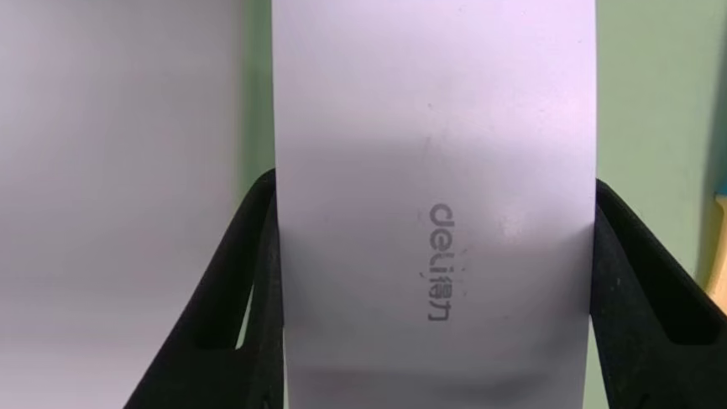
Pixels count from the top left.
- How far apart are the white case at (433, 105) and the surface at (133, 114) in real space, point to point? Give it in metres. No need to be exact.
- Close to 0.15 m.
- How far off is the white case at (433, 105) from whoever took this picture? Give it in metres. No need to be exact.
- I'd say 0.11 m.
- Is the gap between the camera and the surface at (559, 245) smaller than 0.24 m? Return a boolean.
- True
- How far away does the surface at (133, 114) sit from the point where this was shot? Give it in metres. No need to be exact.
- It's about 0.21 m away.
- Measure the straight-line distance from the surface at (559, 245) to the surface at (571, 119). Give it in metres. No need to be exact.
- About 0.03 m, straight-line.
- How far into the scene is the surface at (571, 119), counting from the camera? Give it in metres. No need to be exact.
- The camera is 0.11 m from the surface at (571, 119).
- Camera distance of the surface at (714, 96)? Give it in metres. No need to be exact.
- Looks like 0.21 m.
